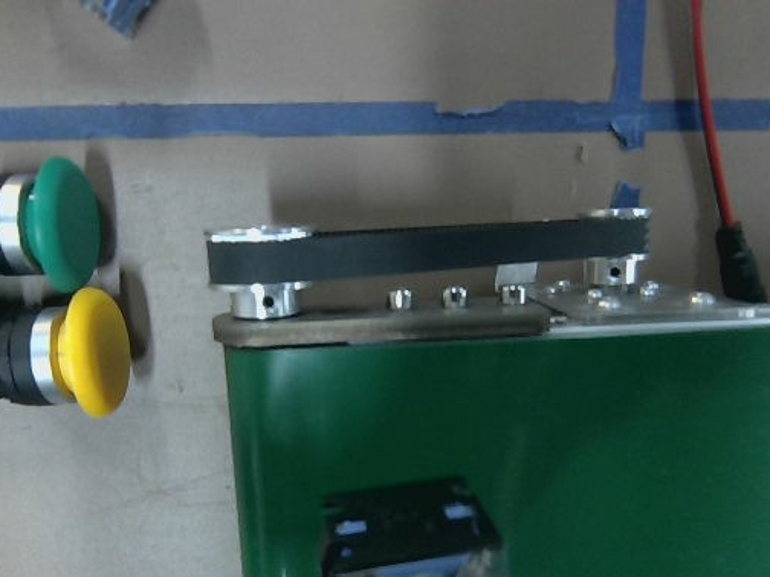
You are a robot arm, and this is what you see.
In the real world, the longest dimension of the green button @ 61,222 is about 3.7 cm.
The range from the camera to the green button @ 61,222 is 20.0 cm.
